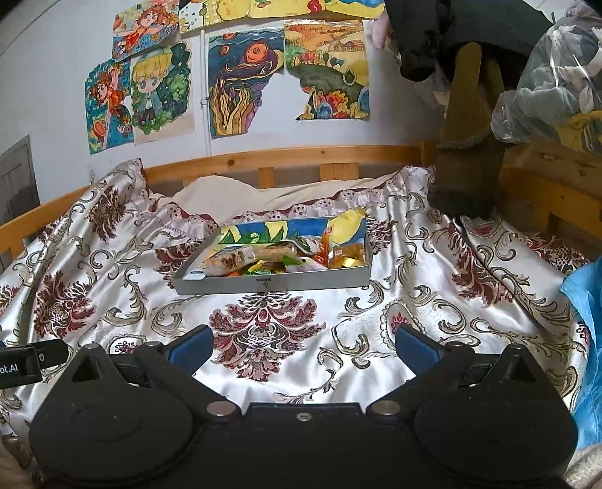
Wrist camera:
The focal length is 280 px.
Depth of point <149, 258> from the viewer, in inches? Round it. 21 in
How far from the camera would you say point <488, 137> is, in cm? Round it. 39 cm
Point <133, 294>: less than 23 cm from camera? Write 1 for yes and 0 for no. 0
